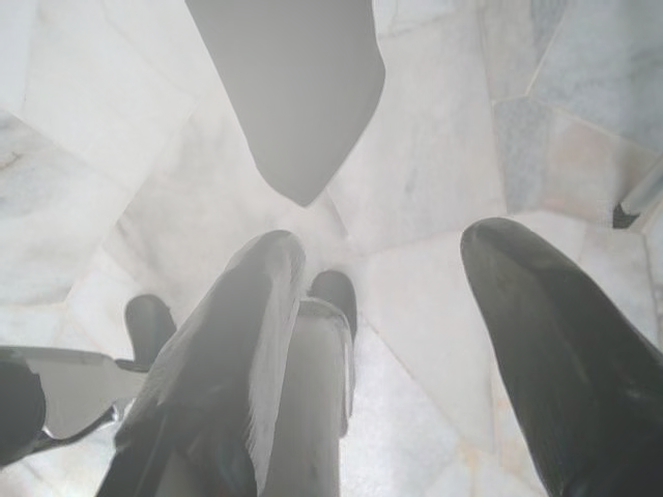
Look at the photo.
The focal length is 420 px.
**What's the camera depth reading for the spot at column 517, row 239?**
approx. 8.4 cm

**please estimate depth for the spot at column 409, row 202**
approx. 63.1 cm

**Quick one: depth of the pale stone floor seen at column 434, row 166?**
approx. 62.9 cm

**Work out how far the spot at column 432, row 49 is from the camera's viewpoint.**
approx. 62.9 cm

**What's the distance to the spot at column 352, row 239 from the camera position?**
approx. 63.6 cm

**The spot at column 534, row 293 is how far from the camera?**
approx. 7.0 cm

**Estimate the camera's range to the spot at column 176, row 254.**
approx. 65.1 cm

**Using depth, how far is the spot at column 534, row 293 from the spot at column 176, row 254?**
approx. 64.4 cm

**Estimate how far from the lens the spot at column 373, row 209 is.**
approx. 63.4 cm

